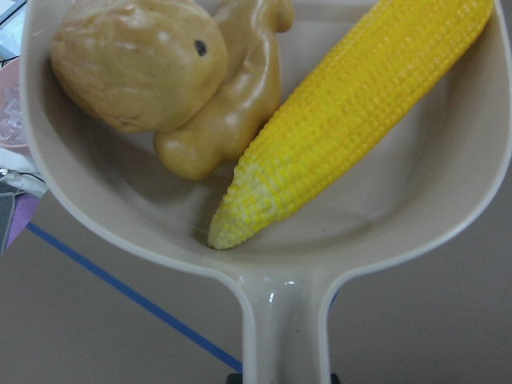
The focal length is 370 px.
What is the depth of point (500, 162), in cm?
15.6
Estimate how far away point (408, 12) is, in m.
0.17
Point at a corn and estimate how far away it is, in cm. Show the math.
Position in the image: (406, 43)
Edge pixels: (305, 78), (375, 145)
Size in pixels = √((375 − 305)² + (145 − 78)²) = 97 px
Actual size ≈ 4.6 cm
Depth = focal length × actual size ÷ size in pixels = 370 × 4.6 ÷ 97 = 17.5 cm
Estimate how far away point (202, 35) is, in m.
0.15
